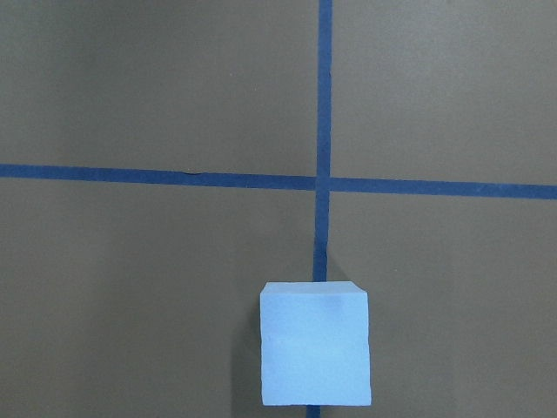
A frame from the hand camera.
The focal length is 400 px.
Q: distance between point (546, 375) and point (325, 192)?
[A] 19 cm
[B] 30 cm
[A]
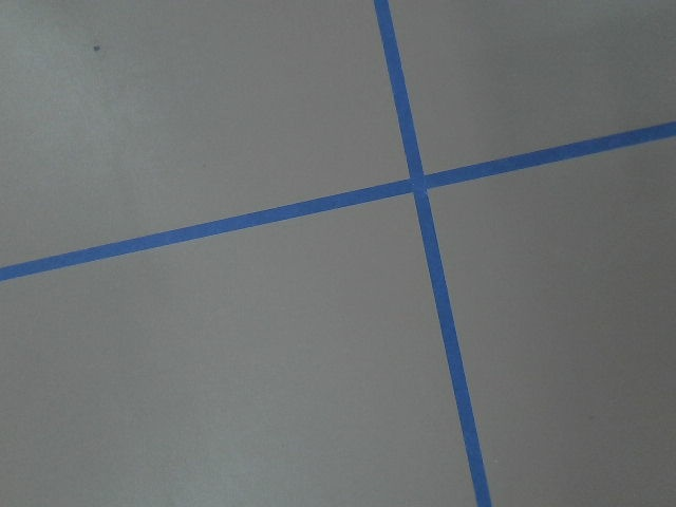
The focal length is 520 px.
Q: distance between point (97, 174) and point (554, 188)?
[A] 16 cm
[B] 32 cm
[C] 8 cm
[B]
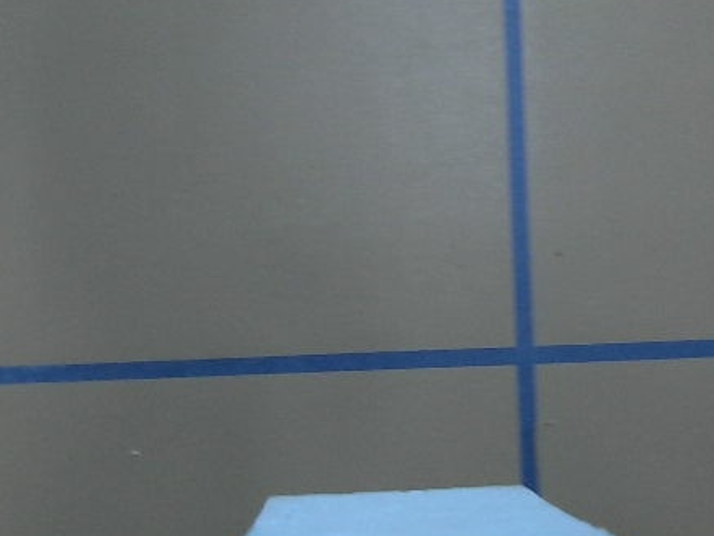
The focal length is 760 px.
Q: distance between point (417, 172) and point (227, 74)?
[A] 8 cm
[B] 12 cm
[B]
